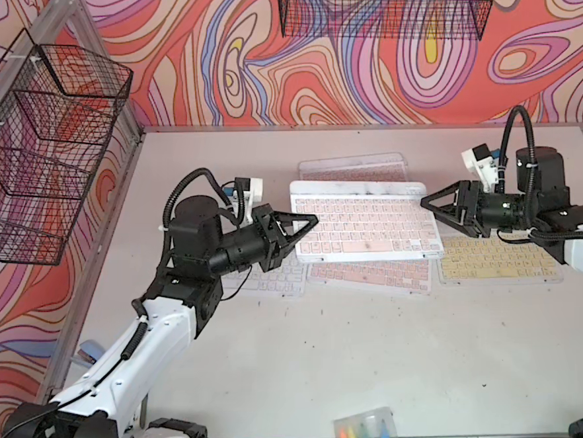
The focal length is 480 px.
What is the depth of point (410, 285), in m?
0.95
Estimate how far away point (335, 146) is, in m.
1.27
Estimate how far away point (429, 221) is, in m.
0.83
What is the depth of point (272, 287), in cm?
94.6
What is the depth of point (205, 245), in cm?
63.8
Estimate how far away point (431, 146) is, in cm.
125.7
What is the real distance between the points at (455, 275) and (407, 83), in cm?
47.6
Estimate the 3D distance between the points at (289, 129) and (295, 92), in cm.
11.5
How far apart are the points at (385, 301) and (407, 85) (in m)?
0.53
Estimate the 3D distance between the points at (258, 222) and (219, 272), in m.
0.09
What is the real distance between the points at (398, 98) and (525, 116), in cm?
54.7
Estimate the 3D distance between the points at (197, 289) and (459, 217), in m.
0.40
